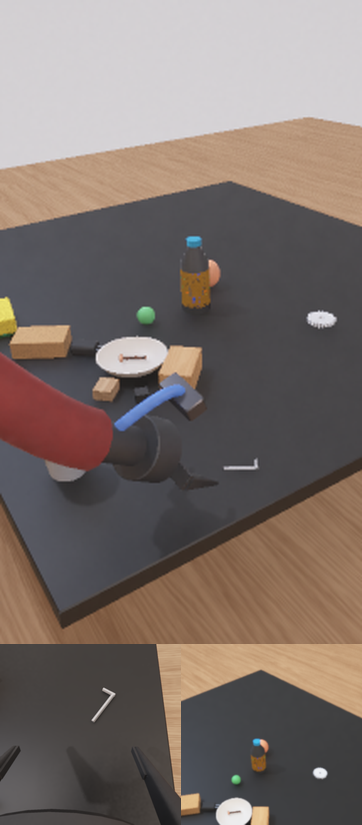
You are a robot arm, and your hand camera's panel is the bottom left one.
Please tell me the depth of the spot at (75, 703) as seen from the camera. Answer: around 188 mm
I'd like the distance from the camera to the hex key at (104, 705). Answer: around 176 mm
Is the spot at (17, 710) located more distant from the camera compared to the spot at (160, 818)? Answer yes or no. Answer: yes
